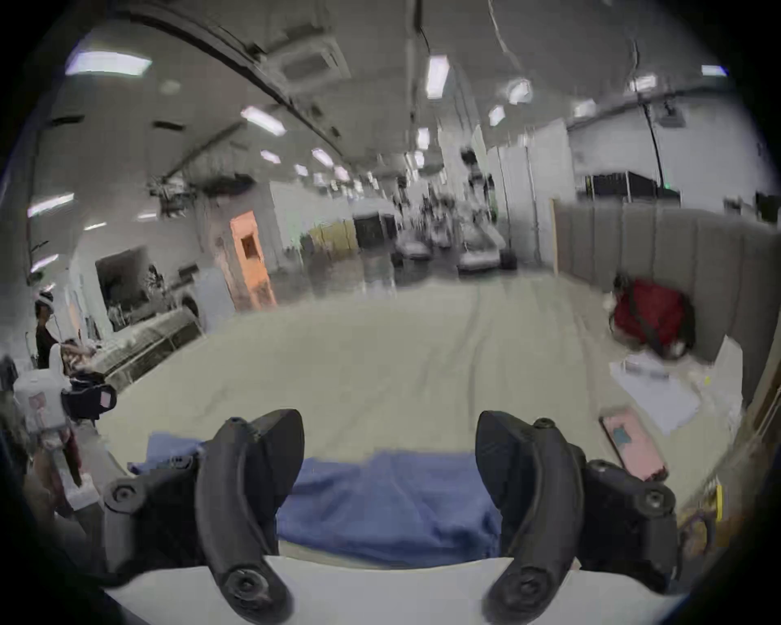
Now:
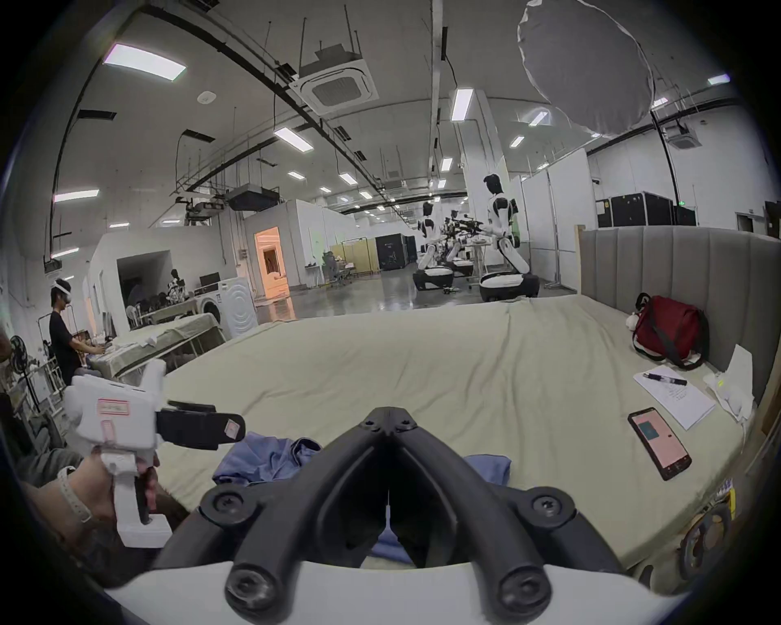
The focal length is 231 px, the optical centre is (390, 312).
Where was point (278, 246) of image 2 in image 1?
[255, 232]
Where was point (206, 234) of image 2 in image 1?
[182, 225]
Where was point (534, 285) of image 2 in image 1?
[512, 261]
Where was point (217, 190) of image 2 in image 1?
[190, 179]
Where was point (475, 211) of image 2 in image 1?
[453, 187]
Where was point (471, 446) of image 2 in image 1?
[421, 443]
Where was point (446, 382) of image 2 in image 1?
[402, 373]
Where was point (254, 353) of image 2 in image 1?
[225, 348]
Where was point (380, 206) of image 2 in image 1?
[357, 184]
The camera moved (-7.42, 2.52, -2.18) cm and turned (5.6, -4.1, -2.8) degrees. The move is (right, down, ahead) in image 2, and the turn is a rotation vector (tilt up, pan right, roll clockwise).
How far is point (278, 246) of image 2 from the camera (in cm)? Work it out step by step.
Same point in image 1: (255, 232)
Lens distortion: too large to triangulate
Depth by eye ≈ 717.1 cm
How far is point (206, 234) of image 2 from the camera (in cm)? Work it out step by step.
Same point in image 1: (182, 225)
Lens distortion: too large to triangulate
Depth by eye ≈ 587.4 cm
